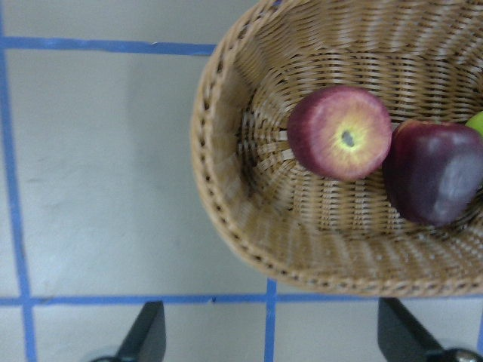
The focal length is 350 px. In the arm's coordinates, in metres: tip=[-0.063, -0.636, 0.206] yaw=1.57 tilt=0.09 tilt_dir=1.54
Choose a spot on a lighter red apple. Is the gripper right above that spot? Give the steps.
Lighter red apple: pixel (339, 131)
Where the gripper would land: (248, 245)
Error right in the picture ≈ 0.068 m
Error up in the picture ≈ 0.083 m
Picture right, in the arm's axes = (cos(yaw), sin(yaw)) = (cos(1.57), sin(1.57)) = (0.001, 1.000)
Picture up, in the arm's axes = (-sin(yaw), cos(yaw)) = (-1.000, 0.001)
Move = error right × picture right + error up × picture up = 0.068 × (0.001, 1.000) + 0.083 × (-1.000, 0.001) = (-0.083, 0.068) m
Goal = tip + move = (-0.063, -0.636) + (-0.083, 0.068) = (-0.146, -0.568) m
Distance to move = √((-0.083)² + 0.068²) = 0.107 m
Lined up (within 0.02 m)? 0.107 ≥ 0.02, so no
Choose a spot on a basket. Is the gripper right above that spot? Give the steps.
Basket: pixel (226, 188)
Where the gripper would land: (248, 245)
Error right in the picture ≈ -0.014 m
Error up in the picture ≈ 0.041 m
Picture right, in the arm's axes = (cos(yaw), sin(yaw)) = (cos(1.57), sin(1.57)) = (0.001, 1.000)
Picture up, in the arm's axes = (-sin(yaw), cos(yaw)) = (-1.000, 0.001)
Move = error right × picture right + error up × picture up = -0.014 × (0.001, 1.000) + 0.041 × (-1.000, 0.001) = (-0.041, -0.014) m
Goal = tip + move = (-0.063, -0.636) + (-0.041, -0.014) = (-0.104, -0.650) m
Distance to move = √((-0.041)² + (-0.014)²) = 0.043 m
Lined up (within 0.02 m)? 0.043 ≥ 0.02, so no
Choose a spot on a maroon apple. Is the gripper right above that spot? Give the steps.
Maroon apple: pixel (433, 172)
Where the gripper would land: (248, 245)
Error right in the picture ≈ 0.141 m
Error up in the picture ≈ 0.051 m
Picture right, in the arm's axes = (cos(yaw), sin(yaw)) = (cos(1.57), sin(1.57)) = (0.001, 1.000)
Picture up, in the arm's axes = (-sin(yaw), cos(yaw)) = (-1.000, 0.001)
Move = error right × picture right + error up × picture up = 0.141 × (0.001, 1.000) + 0.051 × (-1.000, 0.001) = (-0.051, 0.141) m
Goal = tip + move = (-0.063, -0.636) + (-0.051, 0.141) = (-0.114, -0.495) m
Distance to move = √((-0.051)² + 0.141²) = 0.150 m
Lined up (within 0.02 m)? 0.150 ≥ 0.02, so no
